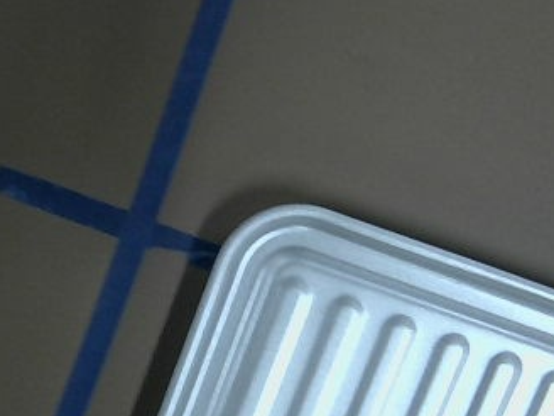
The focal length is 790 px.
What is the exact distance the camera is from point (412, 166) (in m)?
0.276

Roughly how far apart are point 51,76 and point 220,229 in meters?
0.077

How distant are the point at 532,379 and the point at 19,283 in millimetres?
185

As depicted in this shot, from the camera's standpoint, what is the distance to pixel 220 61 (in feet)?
0.885

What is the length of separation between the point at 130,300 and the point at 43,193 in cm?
4.8

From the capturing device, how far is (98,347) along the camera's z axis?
272mm

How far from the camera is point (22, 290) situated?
0.269 metres

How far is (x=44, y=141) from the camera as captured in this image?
26.7 cm

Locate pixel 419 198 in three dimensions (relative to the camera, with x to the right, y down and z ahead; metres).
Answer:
(0.049, -0.003, 0.277)

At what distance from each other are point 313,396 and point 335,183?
0.249ft

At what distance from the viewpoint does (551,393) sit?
0.930 ft

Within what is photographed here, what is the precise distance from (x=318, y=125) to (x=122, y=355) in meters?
0.106

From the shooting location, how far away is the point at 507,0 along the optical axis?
27.5 cm

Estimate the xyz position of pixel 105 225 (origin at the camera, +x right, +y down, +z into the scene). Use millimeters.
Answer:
(-59, 6, 270)

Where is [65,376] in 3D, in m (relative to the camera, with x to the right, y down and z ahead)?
(-0.075, 0.060, 0.272)

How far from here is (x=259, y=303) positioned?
0.274 m

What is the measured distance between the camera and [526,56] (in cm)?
27.7
